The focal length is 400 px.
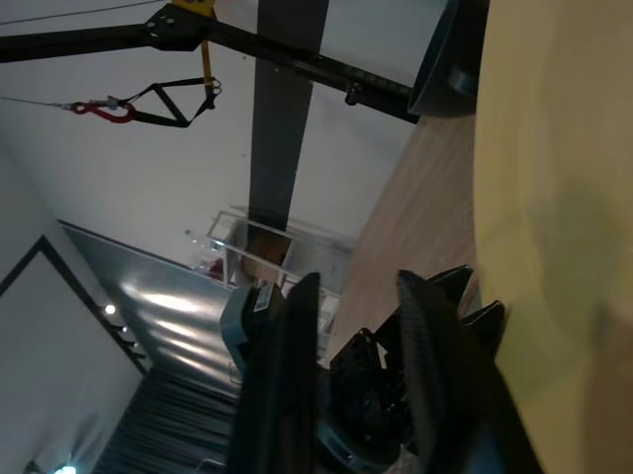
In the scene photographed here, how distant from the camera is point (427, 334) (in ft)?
0.251

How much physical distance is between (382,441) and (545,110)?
172 millimetres

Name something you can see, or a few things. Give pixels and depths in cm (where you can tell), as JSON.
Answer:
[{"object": "wooden table", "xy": [415, 217], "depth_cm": 48.8}, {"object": "yellow plate", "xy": [563, 217]}, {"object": "dark cup", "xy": [450, 59], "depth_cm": 26.5}, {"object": "black stand", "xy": [286, 65], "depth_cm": 96.5}]

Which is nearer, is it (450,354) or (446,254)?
(450,354)

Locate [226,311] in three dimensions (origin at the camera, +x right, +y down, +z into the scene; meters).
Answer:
(-0.048, 0.044, 0.212)

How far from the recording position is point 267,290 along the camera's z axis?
0.723 ft

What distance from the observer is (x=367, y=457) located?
0.201m

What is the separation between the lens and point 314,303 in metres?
0.084

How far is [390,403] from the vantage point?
19.7 cm

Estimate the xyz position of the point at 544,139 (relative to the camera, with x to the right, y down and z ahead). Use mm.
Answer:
(86, -34, 150)

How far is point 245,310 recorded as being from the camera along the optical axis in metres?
0.204

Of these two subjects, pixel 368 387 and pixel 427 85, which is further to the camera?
pixel 427 85

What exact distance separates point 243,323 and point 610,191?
0.516ft

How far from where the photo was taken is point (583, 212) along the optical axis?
12.9 centimetres

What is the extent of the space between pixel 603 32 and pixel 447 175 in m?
0.276

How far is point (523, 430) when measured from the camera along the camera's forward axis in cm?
6.4

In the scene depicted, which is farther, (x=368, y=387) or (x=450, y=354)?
(x=368, y=387)
